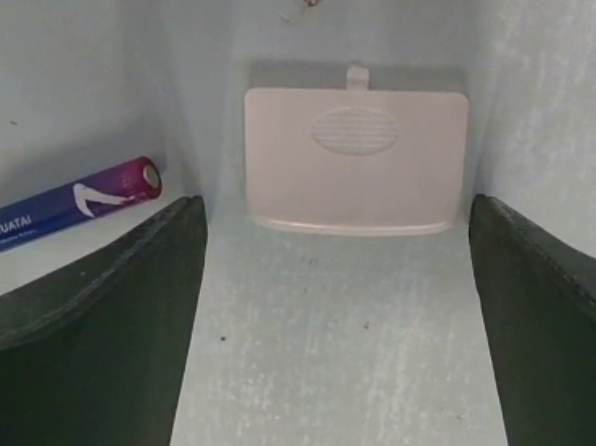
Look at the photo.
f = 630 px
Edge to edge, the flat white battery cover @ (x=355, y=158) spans 5.0 centimeters.
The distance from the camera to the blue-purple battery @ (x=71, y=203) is 14.1 centimeters.
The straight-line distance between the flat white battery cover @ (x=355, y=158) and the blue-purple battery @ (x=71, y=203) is 6.5 centimeters.
